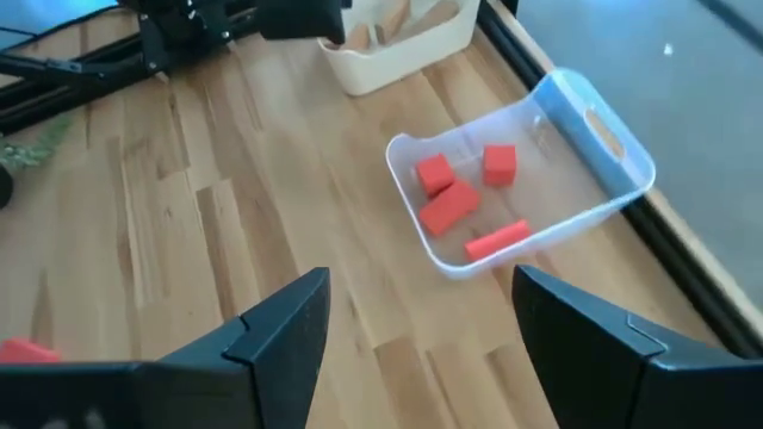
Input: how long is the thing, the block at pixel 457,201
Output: around 2.4 inches
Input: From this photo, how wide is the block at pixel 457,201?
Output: around 1.3 inches
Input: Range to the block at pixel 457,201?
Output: around 15.4 inches
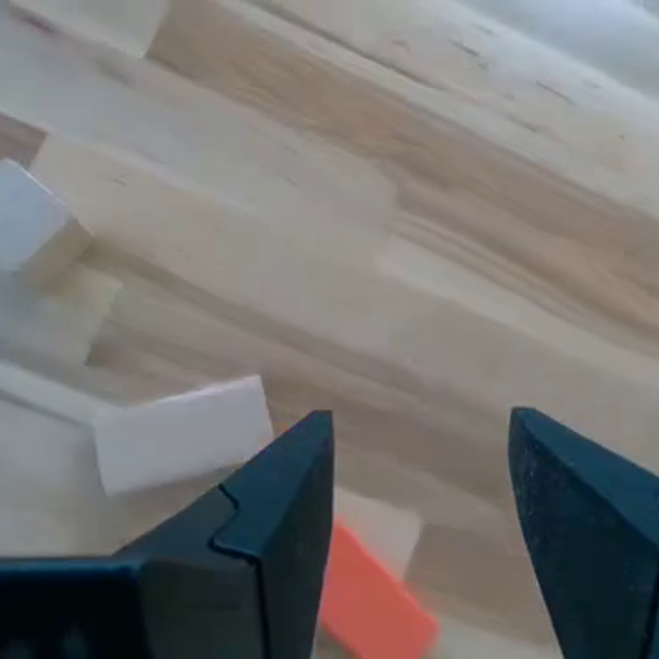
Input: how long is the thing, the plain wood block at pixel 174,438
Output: around 2.4 inches
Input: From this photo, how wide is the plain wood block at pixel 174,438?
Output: around 1.2 inches
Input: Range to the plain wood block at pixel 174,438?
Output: around 8.4 inches
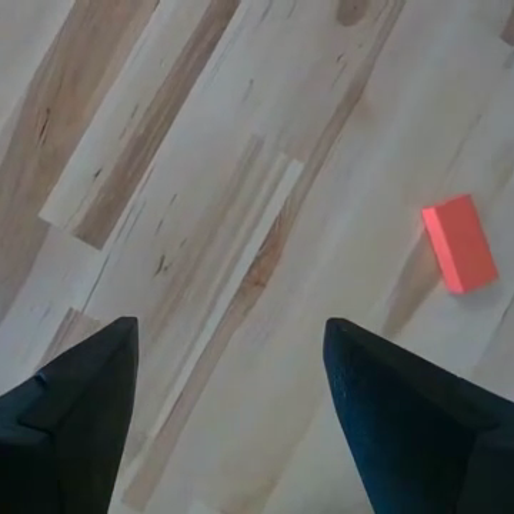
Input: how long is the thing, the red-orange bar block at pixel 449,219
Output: around 2.4 inches
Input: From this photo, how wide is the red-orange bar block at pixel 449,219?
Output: around 1.3 inches
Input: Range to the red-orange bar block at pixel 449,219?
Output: around 11.9 inches
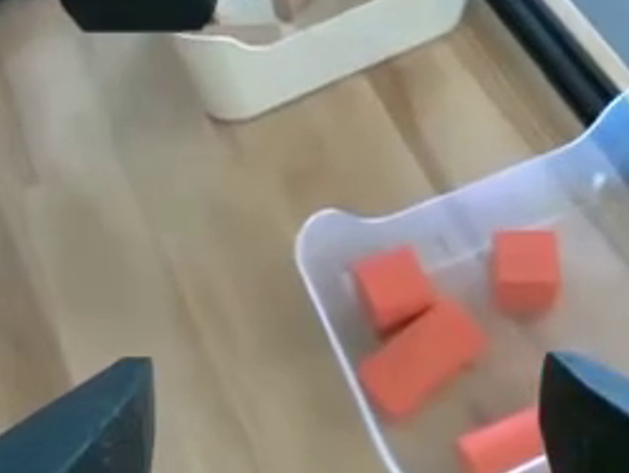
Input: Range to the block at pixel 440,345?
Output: around 16.1 inches
